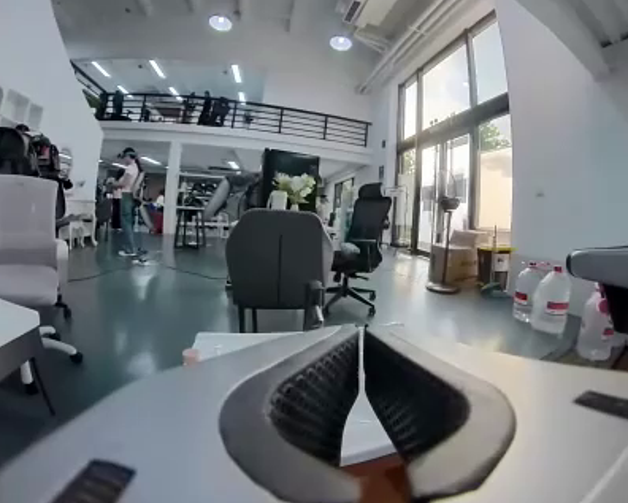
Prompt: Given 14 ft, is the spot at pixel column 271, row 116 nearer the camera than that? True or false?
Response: false

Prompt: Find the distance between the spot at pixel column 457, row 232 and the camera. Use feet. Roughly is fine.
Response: It's roughly 10 ft from the lens.

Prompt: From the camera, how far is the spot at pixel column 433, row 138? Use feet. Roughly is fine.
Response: The spot at pixel column 433, row 138 sits about 13 ft away.

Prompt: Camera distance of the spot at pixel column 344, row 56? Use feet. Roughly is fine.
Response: I'd estimate 18 ft.

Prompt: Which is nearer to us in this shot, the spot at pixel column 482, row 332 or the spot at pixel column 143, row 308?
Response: The spot at pixel column 482, row 332, by the look of it.

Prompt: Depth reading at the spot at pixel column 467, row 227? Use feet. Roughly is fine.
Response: The depth is 11 ft.

